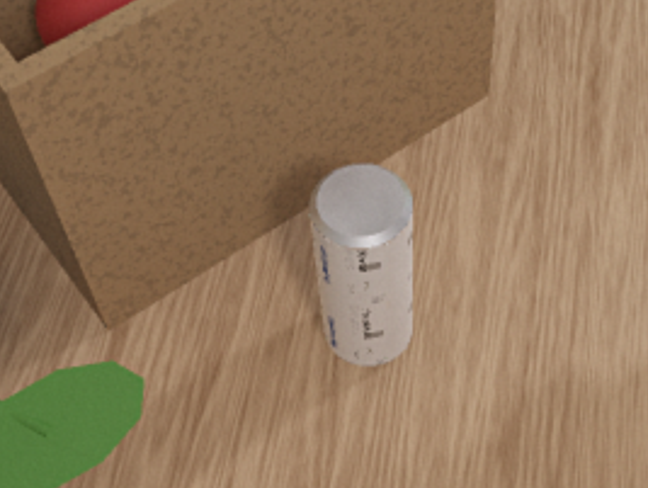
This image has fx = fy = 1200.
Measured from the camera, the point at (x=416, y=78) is 74.6 cm away.
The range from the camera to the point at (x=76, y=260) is 67.2 cm.
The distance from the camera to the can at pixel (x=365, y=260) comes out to 60.6 cm.
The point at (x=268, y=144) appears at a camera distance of 69.8 cm.
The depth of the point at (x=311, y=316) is 72.7 cm.
